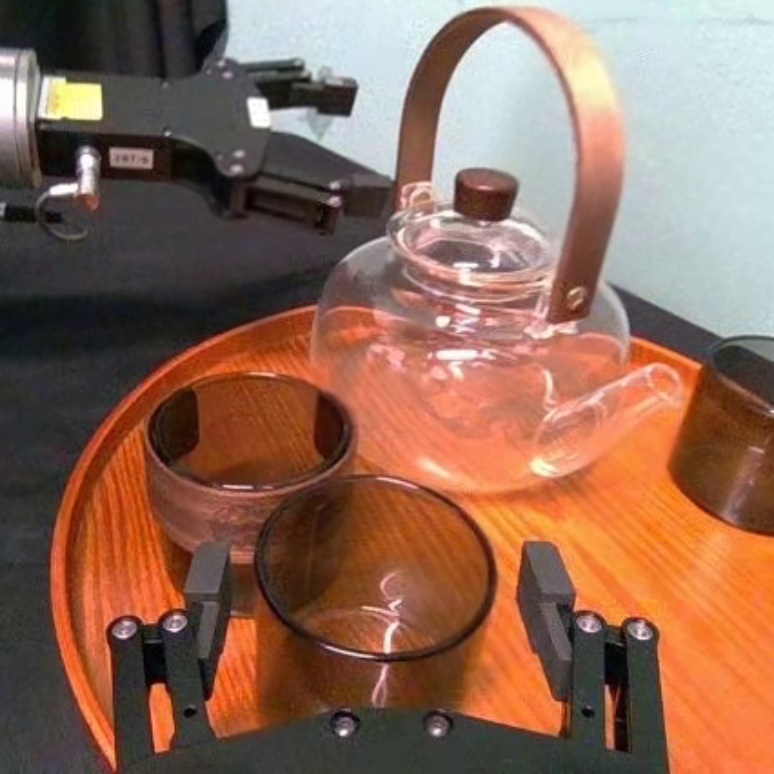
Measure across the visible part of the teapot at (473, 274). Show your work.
Physical size ≈ 19.0 cm
Edges: (423, 54), (522, 484)
Apparent size = √((522 − 423)² + (484 − 54)²) = 441 px
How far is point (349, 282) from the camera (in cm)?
31.8
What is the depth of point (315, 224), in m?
0.318
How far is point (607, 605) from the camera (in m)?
0.259
